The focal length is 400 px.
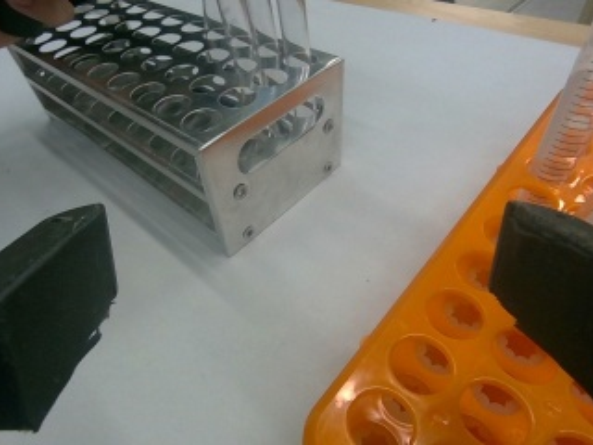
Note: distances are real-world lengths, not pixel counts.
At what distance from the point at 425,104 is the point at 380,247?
146 mm

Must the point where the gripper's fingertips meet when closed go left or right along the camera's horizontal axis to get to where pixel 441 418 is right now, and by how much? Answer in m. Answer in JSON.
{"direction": "right", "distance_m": 0.039}

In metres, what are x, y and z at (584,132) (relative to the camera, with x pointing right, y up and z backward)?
(0.110, 0.035, -0.160)

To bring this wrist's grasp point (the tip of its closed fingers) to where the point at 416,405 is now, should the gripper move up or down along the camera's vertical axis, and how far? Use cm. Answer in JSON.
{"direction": "down", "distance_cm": 4.6}

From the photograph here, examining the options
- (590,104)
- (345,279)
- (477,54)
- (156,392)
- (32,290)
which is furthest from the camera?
(477,54)

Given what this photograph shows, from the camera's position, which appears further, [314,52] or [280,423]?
[314,52]

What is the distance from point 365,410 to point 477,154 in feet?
0.665

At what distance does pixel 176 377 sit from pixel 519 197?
0.168 meters

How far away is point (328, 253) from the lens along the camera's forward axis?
22.1 cm

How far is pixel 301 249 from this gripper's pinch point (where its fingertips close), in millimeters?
111

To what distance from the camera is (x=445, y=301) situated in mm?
143

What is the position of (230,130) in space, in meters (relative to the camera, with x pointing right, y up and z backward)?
(-0.030, 0.041, -0.179)

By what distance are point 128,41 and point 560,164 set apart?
25.2cm

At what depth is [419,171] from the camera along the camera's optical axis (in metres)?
0.261

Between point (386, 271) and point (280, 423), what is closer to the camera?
point (280, 423)

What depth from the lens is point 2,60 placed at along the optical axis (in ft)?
1.405

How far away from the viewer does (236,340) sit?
7.44 inches

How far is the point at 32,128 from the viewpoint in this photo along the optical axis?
0.330 m

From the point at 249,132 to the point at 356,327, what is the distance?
0.341 feet

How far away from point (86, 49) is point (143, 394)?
0.217 metres

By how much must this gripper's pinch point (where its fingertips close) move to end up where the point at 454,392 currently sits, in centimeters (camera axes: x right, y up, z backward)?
(4.4, -4.3, -0.8)

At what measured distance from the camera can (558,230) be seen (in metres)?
0.073

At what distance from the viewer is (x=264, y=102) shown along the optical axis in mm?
191

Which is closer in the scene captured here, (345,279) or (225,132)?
(225,132)

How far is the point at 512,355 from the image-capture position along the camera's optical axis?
0.129 meters

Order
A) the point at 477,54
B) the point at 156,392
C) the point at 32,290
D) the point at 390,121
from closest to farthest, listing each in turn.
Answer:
1. the point at 32,290
2. the point at 156,392
3. the point at 390,121
4. the point at 477,54

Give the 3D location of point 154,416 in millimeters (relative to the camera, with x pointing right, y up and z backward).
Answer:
(-60, -82, -167)
